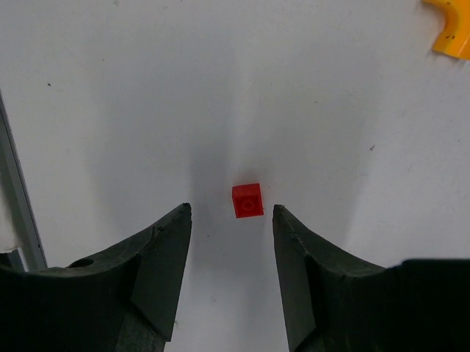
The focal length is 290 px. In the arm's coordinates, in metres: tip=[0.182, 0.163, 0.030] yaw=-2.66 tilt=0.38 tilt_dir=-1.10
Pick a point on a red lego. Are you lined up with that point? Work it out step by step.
Red lego: pixel (247, 194)
Spot straight below the gripper: (231, 196)
Error right in the image ≈ 0.009 m
Error up in the image ≈ 0.001 m
Image right, in the arm's axes = (cos(yaw), sin(yaw)) = (cos(-2.66), sin(-2.66)) = (-0.886, -0.463)
Image up, in the arm's axes = (-sin(yaw), cos(yaw)) = (0.463, -0.886)
Move = error right * image right + error up * image up = 0.009 * (-0.886, -0.463) + 0.001 * (0.463, -0.886) = (-0.008, -0.005) m
New position = tip + move = (0.182, 0.163) + (-0.008, -0.005) = (0.174, 0.158) m
Length of the move = sqrt((-0.008)^2 + (-0.005)^2) = 0.009 m
Lined up (within 0.02 m)? 0.009 < 0.02, so yes
